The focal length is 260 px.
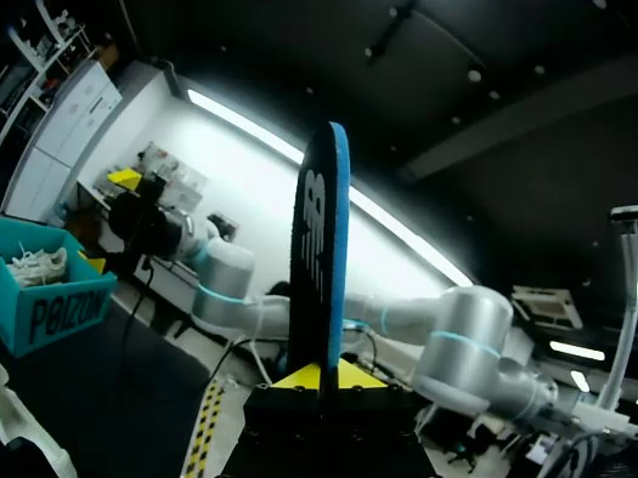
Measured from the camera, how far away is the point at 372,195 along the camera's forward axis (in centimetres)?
302.9

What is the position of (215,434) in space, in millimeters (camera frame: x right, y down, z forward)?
(-739, 1312, 1269)

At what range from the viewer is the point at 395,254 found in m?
3.50

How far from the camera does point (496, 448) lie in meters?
2.75

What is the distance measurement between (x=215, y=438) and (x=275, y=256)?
7.192ft

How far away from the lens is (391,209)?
3.08m

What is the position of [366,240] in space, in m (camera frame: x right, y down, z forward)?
(0.638, 0.021, 3.425)

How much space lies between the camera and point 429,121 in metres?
2.33

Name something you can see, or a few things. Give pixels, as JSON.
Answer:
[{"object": "insole", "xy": [320, 319]}]

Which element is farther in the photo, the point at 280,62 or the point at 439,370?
the point at 280,62

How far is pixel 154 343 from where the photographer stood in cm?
67.3

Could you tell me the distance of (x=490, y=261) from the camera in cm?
352.2

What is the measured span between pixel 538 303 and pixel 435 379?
3804 millimetres

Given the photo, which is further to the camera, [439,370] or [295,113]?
[295,113]

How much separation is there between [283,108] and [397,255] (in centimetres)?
255.6

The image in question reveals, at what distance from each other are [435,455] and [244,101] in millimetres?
5478

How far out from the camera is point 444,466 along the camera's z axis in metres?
2.00

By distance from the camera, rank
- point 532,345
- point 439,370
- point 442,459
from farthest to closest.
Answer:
point 532,345 > point 442,459 > point 439,370
